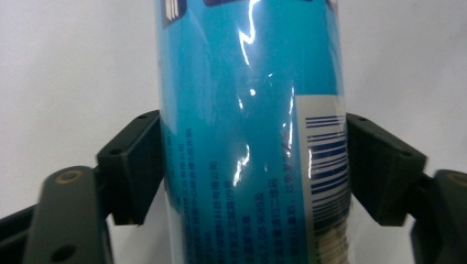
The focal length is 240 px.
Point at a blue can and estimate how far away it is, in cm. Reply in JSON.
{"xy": [253, 109], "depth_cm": 6.1}
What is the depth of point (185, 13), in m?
0.06
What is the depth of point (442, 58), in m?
0.12
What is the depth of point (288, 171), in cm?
6.2
